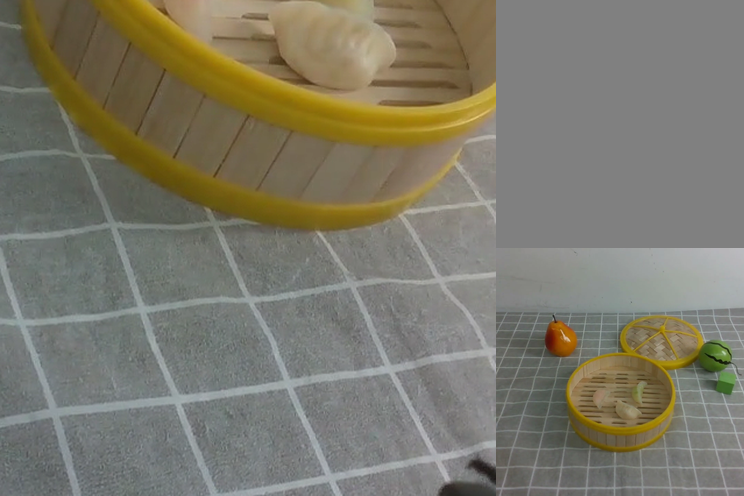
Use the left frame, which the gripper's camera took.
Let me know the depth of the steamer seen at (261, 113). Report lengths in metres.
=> 0.412 m
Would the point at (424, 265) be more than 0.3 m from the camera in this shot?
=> Yes
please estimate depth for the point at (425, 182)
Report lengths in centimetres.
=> 48.6 cm
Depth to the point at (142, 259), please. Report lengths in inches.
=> 16.5 in
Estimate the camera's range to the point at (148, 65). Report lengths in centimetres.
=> 41.7 cm
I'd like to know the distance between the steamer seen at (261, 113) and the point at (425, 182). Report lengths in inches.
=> 4.2 in
